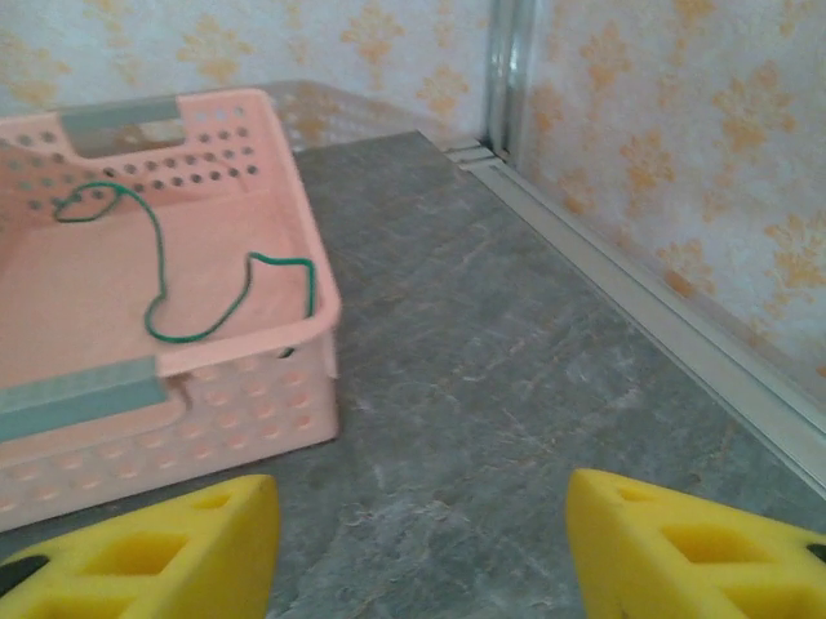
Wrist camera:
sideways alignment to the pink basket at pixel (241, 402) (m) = 0.07 to the left
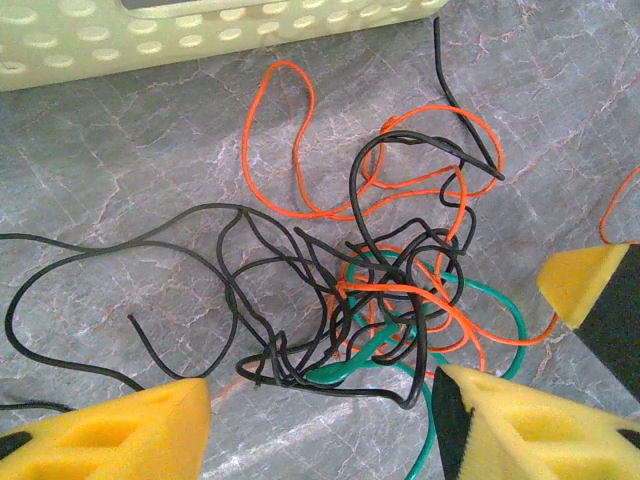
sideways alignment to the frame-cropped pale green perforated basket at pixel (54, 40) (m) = 0.08 to the left
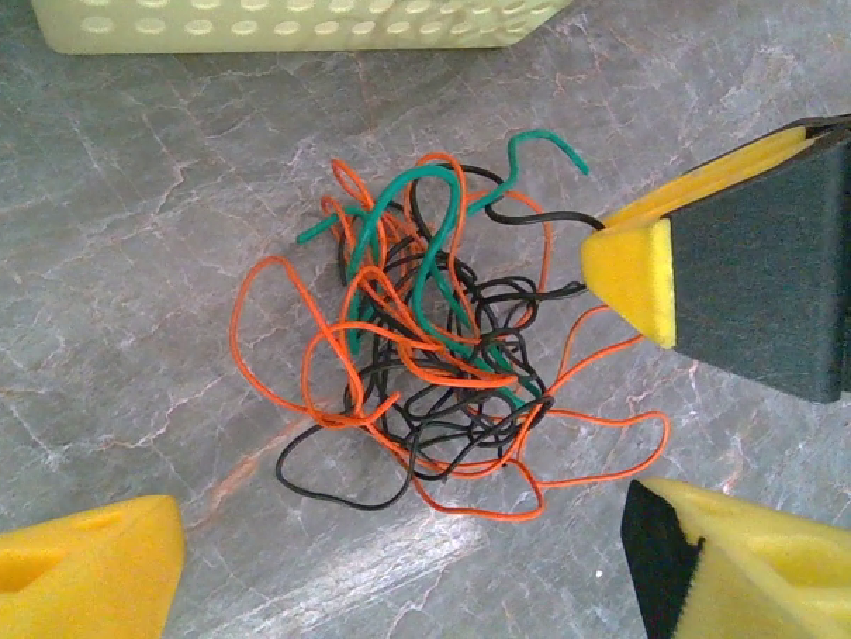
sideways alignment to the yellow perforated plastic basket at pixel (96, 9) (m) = 0.09 to the left
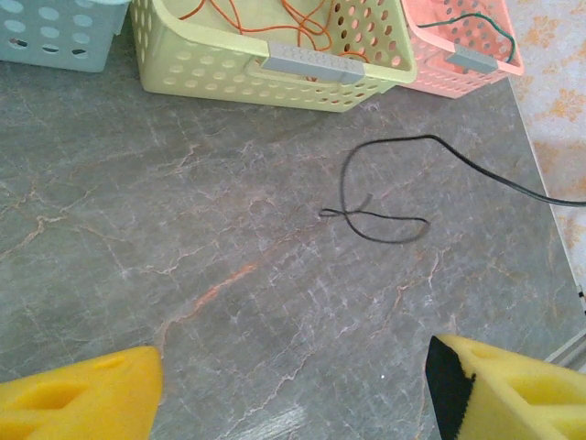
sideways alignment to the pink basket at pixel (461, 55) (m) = 0.16 to the right
